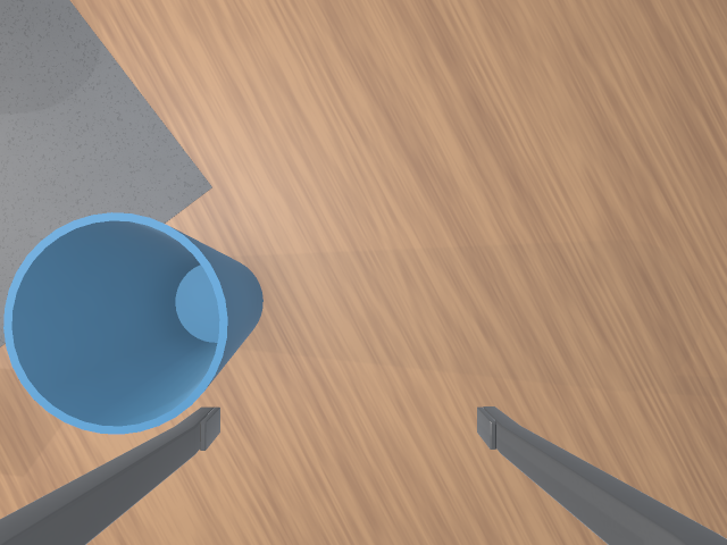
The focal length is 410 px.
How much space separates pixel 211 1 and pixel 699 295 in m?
0.367

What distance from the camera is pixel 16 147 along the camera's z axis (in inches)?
10.20

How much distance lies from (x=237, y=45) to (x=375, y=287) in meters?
0.178

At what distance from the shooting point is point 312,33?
0.861 feet

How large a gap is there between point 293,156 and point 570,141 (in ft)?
0.588

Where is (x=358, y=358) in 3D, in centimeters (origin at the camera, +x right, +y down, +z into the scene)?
(-0.3, 5.5, 26.3)

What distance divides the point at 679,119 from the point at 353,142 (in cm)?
21.2

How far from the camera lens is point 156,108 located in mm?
261

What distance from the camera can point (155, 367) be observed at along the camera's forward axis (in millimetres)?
205

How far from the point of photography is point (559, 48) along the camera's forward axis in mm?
265

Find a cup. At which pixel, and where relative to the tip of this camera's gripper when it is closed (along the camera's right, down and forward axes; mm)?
[125,321], offset (-117, -31, 52)

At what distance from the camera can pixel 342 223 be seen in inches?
10.35

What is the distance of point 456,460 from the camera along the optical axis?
264mm

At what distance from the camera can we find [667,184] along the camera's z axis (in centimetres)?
26.6

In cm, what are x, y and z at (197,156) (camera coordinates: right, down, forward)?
(-10.6, -7.4, 26.1)
